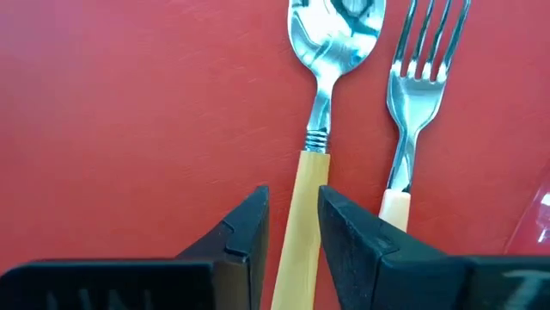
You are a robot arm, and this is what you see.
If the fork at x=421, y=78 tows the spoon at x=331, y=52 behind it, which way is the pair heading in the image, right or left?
Right

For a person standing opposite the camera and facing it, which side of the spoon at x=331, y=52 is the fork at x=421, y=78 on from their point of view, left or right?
Left

